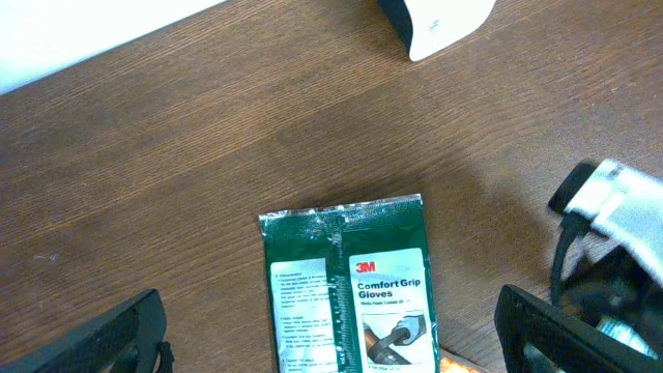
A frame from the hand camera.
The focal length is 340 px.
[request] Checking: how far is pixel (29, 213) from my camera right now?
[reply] Approx. 30.9 cm.
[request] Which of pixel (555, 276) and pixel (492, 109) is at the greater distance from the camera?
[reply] Pixel (492, 109).
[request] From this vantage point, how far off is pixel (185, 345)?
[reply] Approx. 29.2 cm.
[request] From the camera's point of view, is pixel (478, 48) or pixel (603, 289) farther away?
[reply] Pixel (478, 48).
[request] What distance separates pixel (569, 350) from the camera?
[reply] Approx. 6.7 cm.
